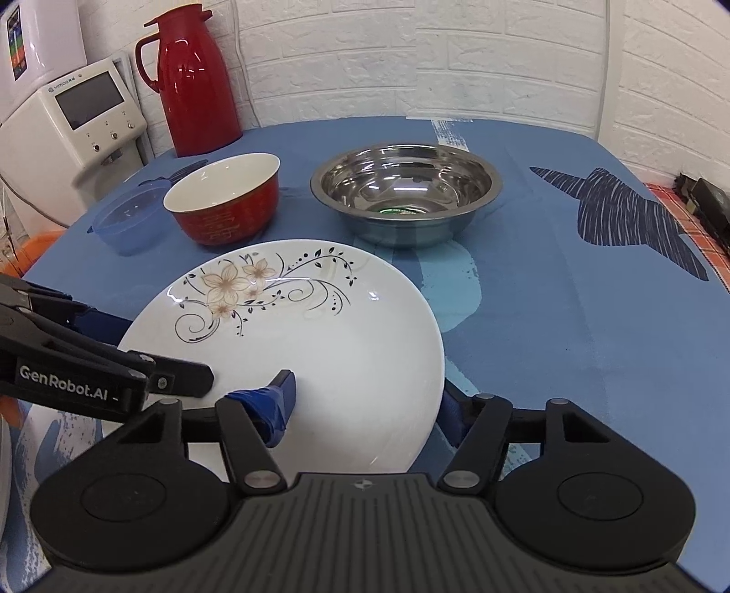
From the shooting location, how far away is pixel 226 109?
20.49 inches

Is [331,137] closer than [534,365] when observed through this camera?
No

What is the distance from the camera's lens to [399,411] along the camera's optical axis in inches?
5.20

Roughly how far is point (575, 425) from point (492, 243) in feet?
0.66

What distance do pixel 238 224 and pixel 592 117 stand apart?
640mm

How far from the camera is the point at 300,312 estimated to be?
0.682 feet

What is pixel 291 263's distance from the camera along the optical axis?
0.724 ft

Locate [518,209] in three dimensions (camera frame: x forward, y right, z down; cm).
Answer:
(29.1, 14.5, -8.3)

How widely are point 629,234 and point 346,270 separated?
0.909ft

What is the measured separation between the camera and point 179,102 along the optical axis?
474mm

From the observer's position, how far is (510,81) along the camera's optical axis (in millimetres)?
473

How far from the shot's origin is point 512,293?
0.705 feet

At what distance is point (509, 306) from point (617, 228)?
0.18m

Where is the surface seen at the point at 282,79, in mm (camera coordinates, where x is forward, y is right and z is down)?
(539, -157, -415)

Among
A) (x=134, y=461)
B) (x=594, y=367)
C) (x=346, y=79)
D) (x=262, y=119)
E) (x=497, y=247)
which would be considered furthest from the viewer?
(x=262, y=119)

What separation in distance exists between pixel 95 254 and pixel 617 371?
20.26 inches

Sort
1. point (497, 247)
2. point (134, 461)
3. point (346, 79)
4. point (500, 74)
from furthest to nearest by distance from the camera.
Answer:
point (346, 79)
point (500, 74)
point (497, 247)
point (134, 461)

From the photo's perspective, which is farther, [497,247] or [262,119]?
[262,119]

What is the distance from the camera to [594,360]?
167 millimetres

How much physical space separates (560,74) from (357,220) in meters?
0.54

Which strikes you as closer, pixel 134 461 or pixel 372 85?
pixel 134 461

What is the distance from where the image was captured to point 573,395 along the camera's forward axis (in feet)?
0.51

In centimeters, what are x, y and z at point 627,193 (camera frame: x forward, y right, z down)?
(31.5, 32.6, -12.8)
